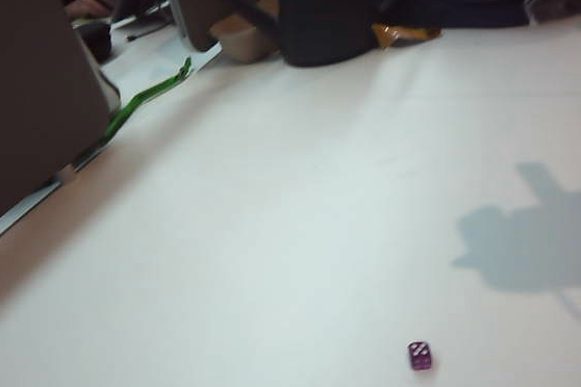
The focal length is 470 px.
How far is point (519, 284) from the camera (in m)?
0.309
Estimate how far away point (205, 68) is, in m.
0.786
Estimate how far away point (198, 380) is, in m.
0.318
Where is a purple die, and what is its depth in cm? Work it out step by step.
Position in the image: (420, 351)
Edges: (417, 341), (422, 370)
Apparent size = √((422 − 417)² + (370 − 341)²) = 29 px
Real size ≈ 1.7 cm
Depth = focal length × real size ÷ apparent size = 470 × 1.7 ÷ 29 = 27.6 cm
